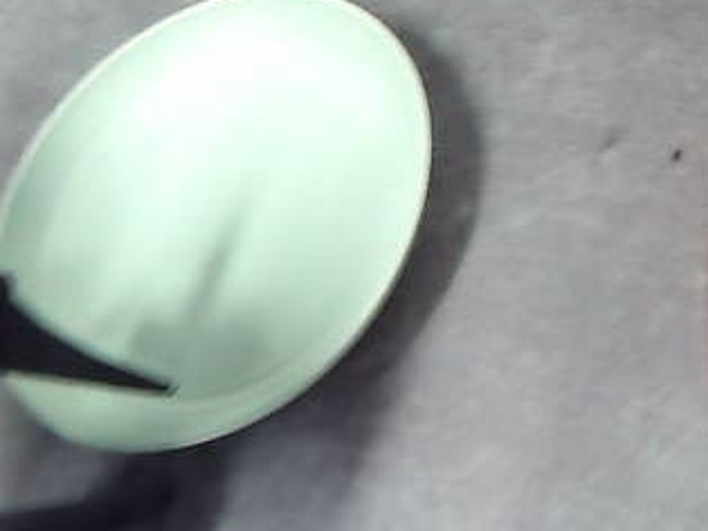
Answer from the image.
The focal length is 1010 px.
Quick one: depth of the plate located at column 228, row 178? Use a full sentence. The plate located at column 228, row 178 sits 42.6 centimetres from the camera.
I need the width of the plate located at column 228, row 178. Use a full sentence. The span of the plate located at column 228, row 178 from edge to edge is 20.4 centimetres.
